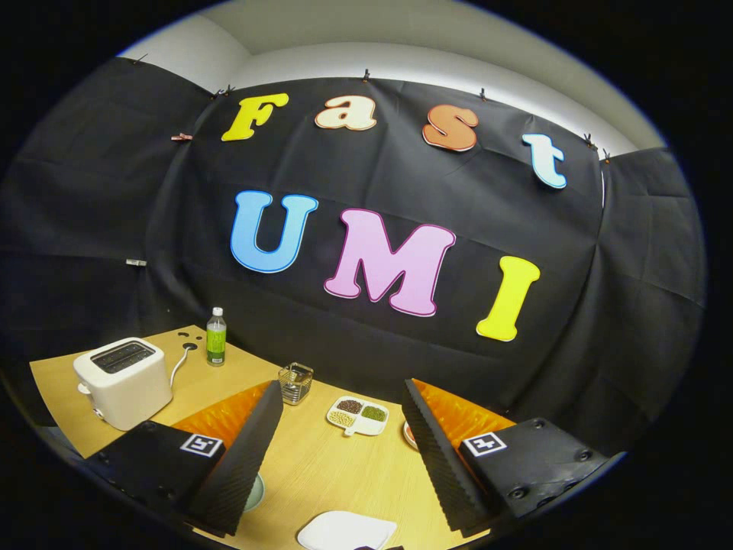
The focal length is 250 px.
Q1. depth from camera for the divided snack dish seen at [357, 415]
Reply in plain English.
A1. The distance between the lens and the divided snack dish seen at [357, 415] is 21.3 inches.

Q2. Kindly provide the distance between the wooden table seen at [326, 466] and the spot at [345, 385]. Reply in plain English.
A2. The Euclidean distance from the wooden table seen at [326, 466] to the spot at [345, 385] measures 15.6 inches.

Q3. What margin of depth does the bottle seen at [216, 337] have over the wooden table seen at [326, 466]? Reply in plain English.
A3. Compared with the wooden table seen at [326, 466], the bottle seen at [216, 337] is farther from the lens by 10.3 inches.

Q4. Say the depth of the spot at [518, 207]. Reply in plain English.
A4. The spot at [518, 207] lies at roughly 25.9 inches from the camera.

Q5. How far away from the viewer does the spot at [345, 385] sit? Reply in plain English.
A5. The spot at [345, 385] is at a depth of 29.4 inches.

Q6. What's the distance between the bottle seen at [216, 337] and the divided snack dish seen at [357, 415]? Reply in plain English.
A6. The bottle seen at [216, 337] and the divided snack dish seen at [357, 415] sit about 18.4 inches from each other.

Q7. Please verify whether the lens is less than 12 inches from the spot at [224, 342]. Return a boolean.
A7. False

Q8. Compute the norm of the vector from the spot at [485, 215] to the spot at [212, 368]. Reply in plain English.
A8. Between the spot at [485, 215] and the spot at [212, 368], the distance is 38.6 inches.

